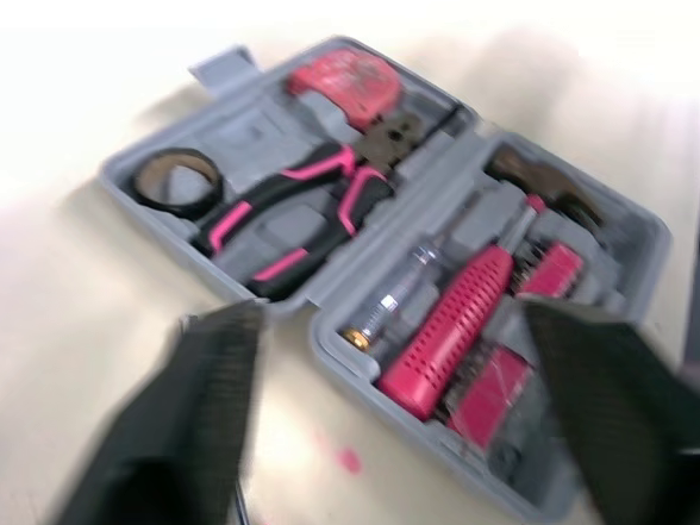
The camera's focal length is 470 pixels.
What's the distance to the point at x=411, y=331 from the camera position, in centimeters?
19.6 cm from the camera.
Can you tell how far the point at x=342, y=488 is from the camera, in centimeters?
About 16.5 cm from the camera.
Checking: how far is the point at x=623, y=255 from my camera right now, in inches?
I'd estimate 9.8 in.
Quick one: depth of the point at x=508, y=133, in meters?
Approximately 0.279 m.
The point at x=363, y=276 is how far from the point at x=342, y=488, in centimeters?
About 8.3 cm.
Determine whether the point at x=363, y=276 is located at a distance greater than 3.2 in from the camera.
Yes.
